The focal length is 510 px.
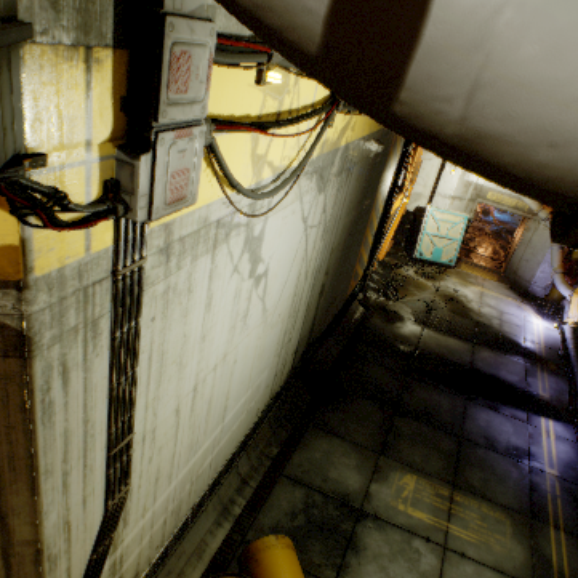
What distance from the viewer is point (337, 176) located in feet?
25.8

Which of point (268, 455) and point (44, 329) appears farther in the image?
point (268, 455)

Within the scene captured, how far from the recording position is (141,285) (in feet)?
12.0

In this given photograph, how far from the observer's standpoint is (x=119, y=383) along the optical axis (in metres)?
3.85

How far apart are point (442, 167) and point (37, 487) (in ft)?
59.1

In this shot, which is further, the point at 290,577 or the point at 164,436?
the point at 290,577

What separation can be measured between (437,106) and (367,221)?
36.5 feet

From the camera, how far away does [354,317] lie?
1425 centimetres

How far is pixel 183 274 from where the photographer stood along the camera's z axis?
14.0 ft

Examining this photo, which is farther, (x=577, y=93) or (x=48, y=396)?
(x=48, y=396)

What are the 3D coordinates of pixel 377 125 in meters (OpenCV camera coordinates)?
(1.59, -2.87, 9.25)

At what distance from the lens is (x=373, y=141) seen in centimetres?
947

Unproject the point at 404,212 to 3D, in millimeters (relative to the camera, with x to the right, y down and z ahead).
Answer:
(4494, -2911, 19733)

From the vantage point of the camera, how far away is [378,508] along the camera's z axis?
8.52 metres

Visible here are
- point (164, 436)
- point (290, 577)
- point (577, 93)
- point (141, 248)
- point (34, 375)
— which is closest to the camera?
point (577, 93)

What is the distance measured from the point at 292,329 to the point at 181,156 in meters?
5.62

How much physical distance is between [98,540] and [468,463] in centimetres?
776

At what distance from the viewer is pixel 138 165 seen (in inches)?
116

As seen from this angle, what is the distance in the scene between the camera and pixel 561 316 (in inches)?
684

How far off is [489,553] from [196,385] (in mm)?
6142

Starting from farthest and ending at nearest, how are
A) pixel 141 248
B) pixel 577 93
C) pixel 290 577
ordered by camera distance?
1. pixel 290 577
2. pixel 141 248
3. pixel 577 93

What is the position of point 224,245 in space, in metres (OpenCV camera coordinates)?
(-0.58, -0.39, 4.85)

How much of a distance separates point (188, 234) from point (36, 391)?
1.63m
